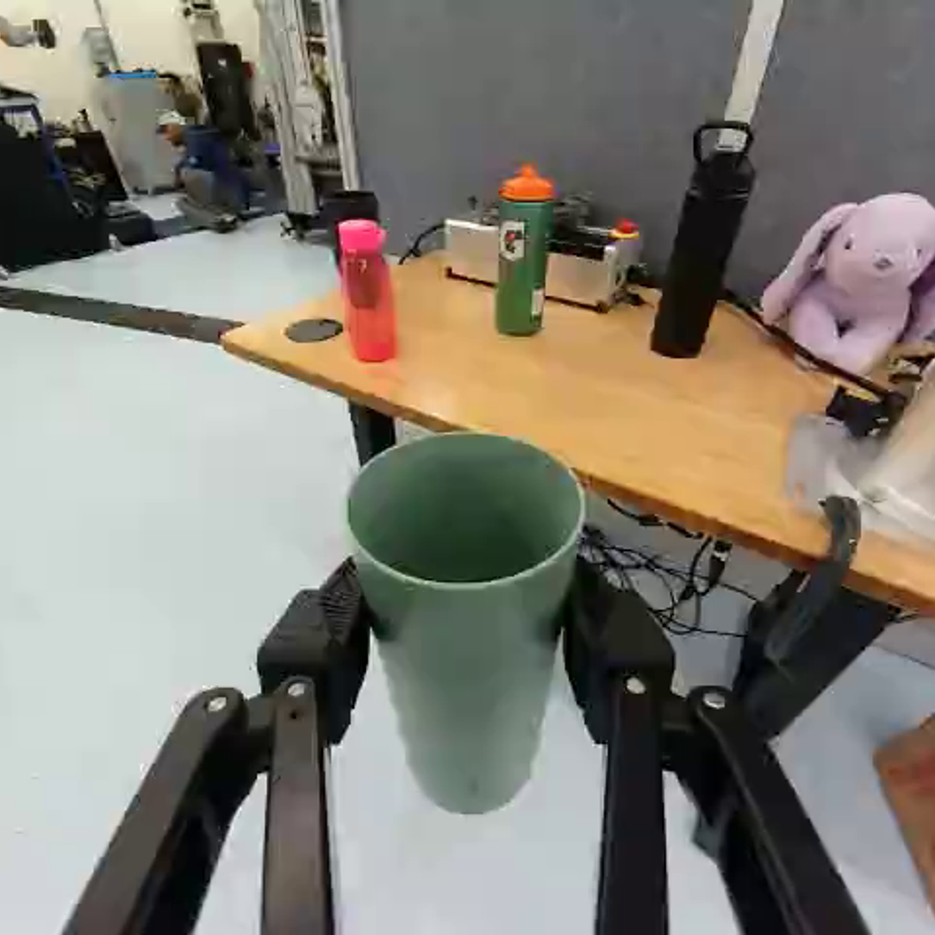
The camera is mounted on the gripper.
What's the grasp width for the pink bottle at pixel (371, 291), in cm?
5.9
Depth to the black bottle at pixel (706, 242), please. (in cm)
55.9
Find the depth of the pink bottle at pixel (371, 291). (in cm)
59.2
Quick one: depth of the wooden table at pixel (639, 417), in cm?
54.3
